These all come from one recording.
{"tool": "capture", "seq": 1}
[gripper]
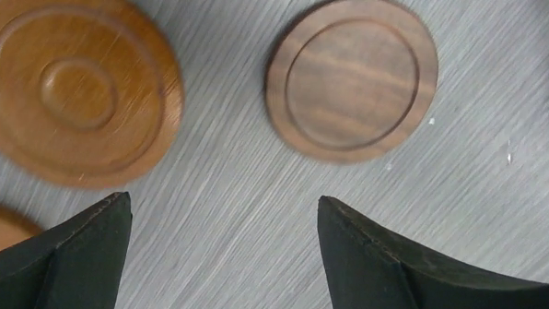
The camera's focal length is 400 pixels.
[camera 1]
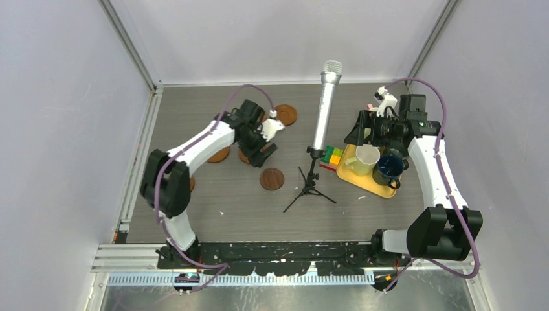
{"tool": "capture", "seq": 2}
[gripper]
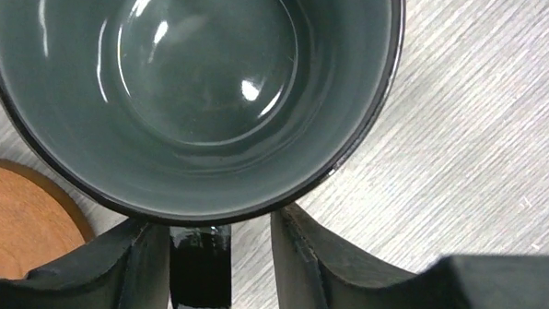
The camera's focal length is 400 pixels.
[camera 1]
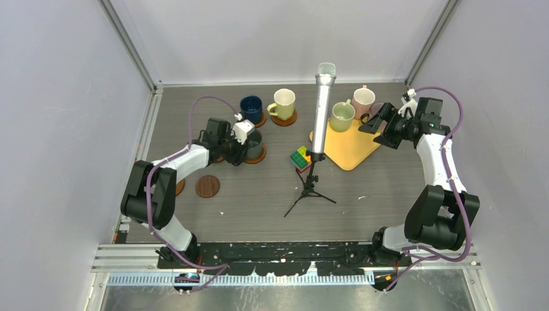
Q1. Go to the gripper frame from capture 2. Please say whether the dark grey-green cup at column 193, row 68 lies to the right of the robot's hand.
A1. no

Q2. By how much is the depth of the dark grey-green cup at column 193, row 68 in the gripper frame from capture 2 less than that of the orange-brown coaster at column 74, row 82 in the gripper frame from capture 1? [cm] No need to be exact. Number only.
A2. 4

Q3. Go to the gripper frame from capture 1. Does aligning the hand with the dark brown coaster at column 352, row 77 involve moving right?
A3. yes

